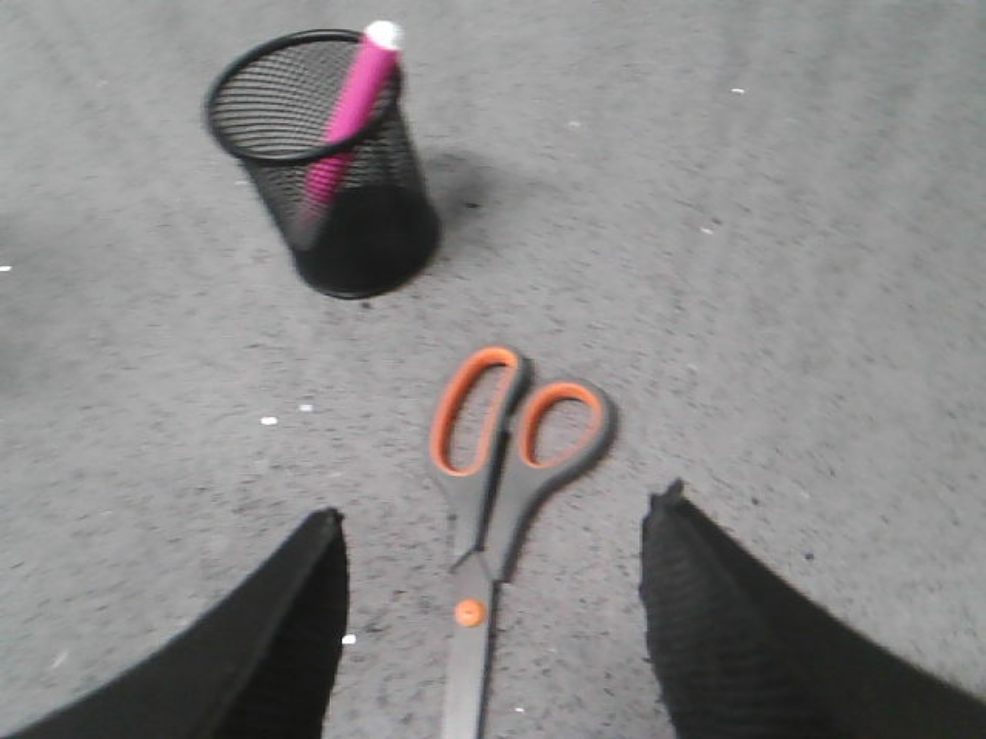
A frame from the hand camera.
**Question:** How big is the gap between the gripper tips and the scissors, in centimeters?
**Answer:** 20

